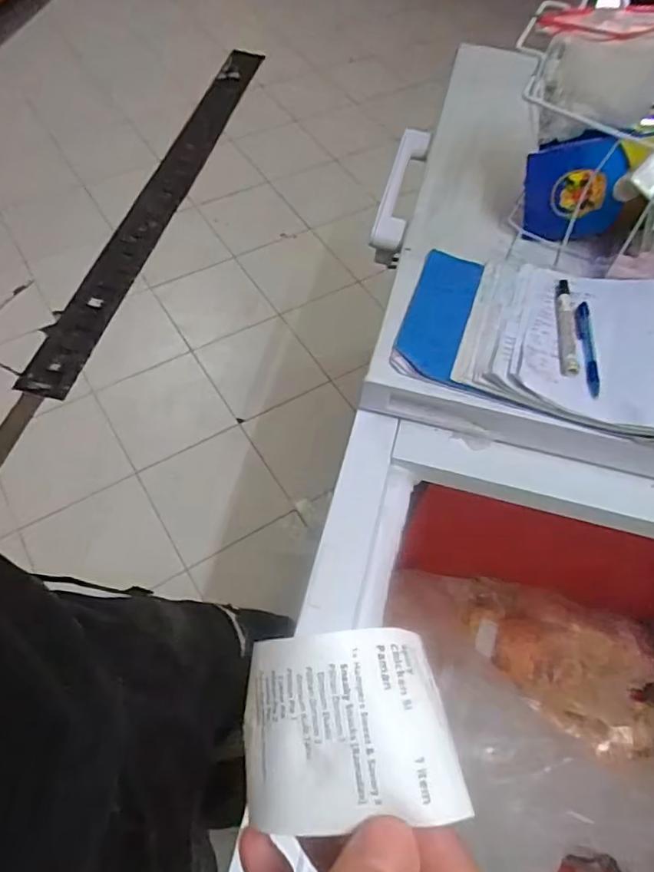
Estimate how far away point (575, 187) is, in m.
0.703
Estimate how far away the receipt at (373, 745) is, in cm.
18.6
